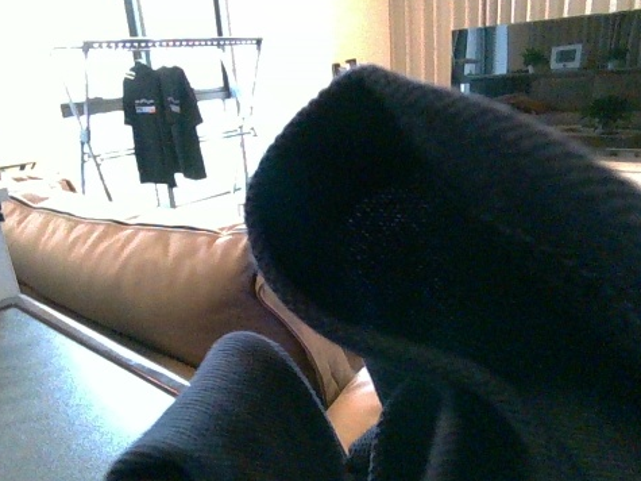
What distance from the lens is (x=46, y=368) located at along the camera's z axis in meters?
0.422

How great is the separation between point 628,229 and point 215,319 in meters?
0.546

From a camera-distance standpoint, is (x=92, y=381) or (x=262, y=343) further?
(x=92, y=381)

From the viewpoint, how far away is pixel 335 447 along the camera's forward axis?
0.096m

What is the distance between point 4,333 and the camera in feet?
1.588

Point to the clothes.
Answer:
(521, 333)

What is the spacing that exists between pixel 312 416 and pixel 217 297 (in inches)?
19.48

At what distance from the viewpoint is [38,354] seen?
44.2 centimetres

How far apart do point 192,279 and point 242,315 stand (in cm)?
6.9

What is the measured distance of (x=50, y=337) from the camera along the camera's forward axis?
1.552ft

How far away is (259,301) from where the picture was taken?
56.5 cm

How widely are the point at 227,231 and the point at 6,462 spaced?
333 millimetres

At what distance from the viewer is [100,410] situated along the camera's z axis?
1.187 feet

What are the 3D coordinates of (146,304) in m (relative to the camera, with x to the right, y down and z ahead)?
(-0.203, 0.075, 0.622)

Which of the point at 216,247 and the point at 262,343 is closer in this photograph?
the point at 262,343

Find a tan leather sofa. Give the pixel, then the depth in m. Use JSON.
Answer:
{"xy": [145, 280], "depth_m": 0.626}

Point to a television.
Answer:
[568, 76]

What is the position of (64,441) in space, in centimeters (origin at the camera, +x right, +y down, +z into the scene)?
(-16.3, 12.7, 33.2)

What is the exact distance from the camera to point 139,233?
2.201 feet
